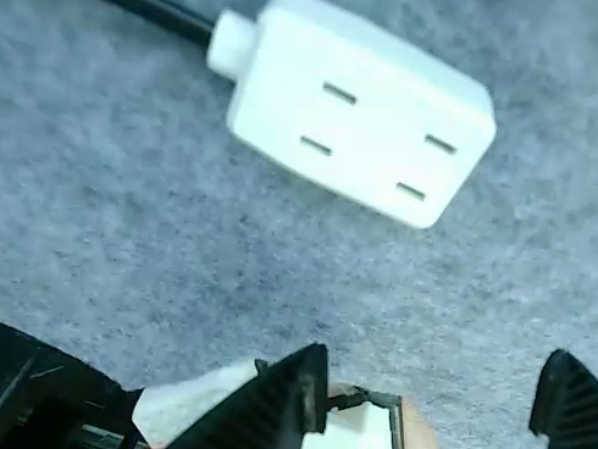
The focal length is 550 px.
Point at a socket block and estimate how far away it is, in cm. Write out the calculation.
Position in the image: (361, 123)
Edge pixels: (213, 32), (470, 173)
Span in pixels = √((470 - 213)² + (173 - 32)²) = 293 px
True span ≈ 5.5 cm
Distance = focal length × true span / span in pixels = 550 × 5.5 / 293 = 10.3 cm
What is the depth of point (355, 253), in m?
0.150
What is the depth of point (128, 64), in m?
0.119
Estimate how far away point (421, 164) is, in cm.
10.9
